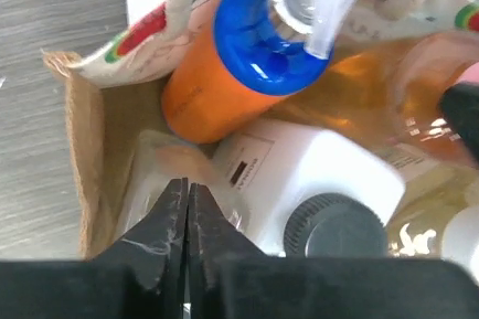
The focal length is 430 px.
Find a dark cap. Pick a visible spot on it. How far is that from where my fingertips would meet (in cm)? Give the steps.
Where the fingertips would meet: pixel (186, 190), depth ≈ 14.9 cm
Dark cap: pixel (331, 224), depth ≈ 15.0 cm
Ahead = object depth − fingertip depth = 15.0 − 14.9 = 0.1 cm
Right of the fingertips ≈ 5.0 cm
Down from the fingertips ≈ 1.2 cm
Distance = √(ahead² + right² + down²) = √(0.1² + 5.0² + 1.2²) = 5.1 cm
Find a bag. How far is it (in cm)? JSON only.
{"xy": [123, 99], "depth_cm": 30.9}
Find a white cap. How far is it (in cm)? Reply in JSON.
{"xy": [478, 243], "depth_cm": 15.8}
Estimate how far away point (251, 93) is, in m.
0.19
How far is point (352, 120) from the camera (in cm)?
18.8
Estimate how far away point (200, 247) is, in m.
0.09
